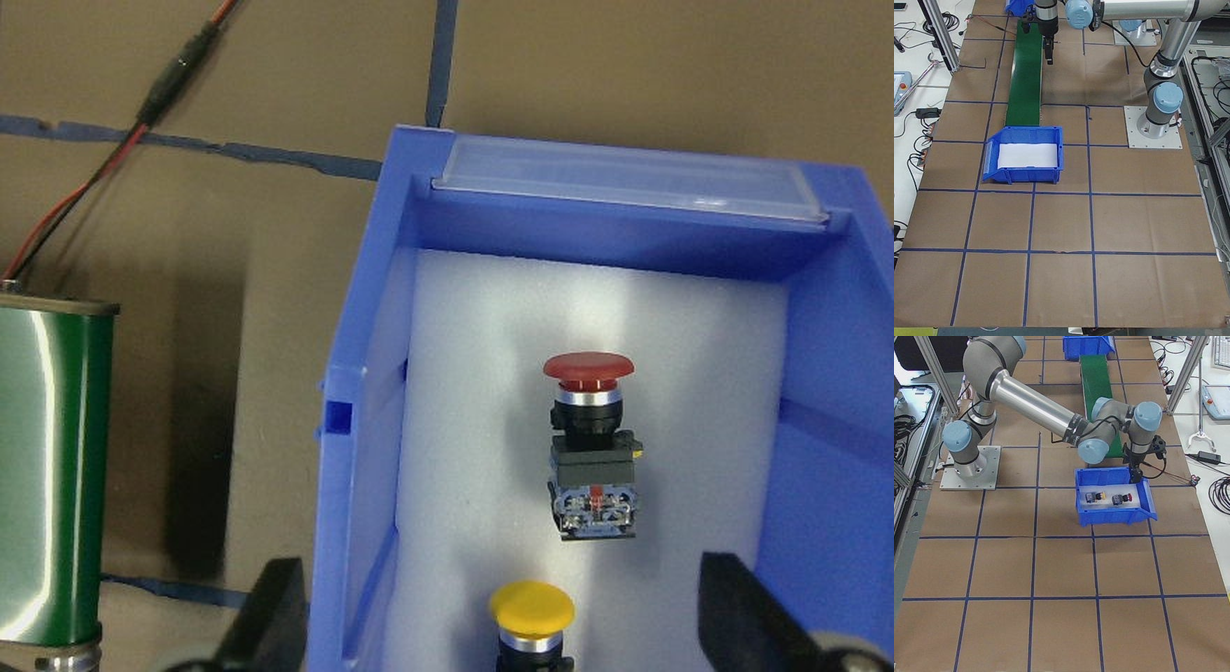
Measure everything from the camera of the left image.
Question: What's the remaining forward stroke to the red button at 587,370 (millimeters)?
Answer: 117 millimeters

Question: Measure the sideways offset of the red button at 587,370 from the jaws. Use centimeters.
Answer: 4.5 centimeters right

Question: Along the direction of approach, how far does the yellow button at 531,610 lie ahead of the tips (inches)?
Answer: 4.9 inches

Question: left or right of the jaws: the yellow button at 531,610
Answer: Right

